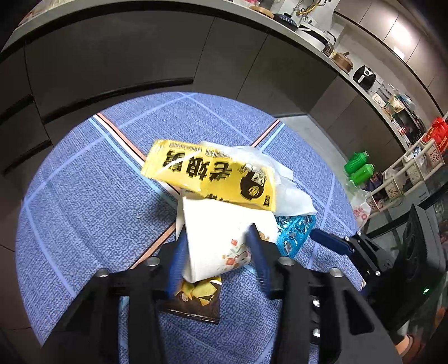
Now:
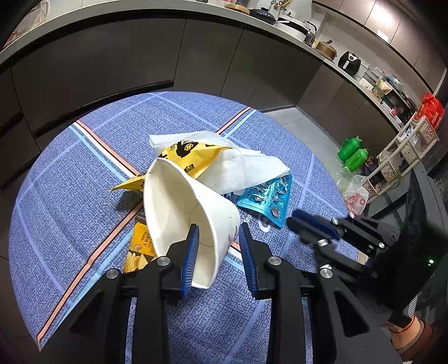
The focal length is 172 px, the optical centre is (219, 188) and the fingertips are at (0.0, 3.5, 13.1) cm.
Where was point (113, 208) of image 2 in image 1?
[148, 222]
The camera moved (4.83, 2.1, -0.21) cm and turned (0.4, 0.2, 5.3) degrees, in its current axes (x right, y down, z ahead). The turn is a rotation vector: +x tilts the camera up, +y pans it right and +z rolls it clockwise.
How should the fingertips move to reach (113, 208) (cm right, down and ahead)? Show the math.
Match in image 1: (148, 222)
Lens distortion: too large to triangulate
Depth by eye: about 16.5 cm
Right of the camera: about -11.8 cm
Down from the camera: about 2.2 cm
From the fingertips = (right, down, depth) - fingertips = (-11.8, 2.2, 16.5) - (0.0, 3.5, 13.1) = (-11.8, -1.3, 3.4) cm
If I closed now, would that point be between the fingertips? no
